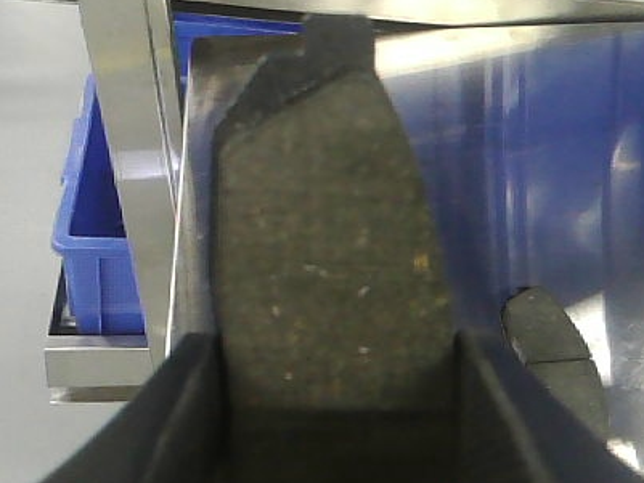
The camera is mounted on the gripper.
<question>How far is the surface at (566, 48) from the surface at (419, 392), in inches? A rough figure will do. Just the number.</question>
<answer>22</answer>
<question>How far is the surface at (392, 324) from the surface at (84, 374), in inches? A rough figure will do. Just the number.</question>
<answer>36</answer>
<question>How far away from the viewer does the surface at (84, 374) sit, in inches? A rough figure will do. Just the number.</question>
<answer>38</answer>
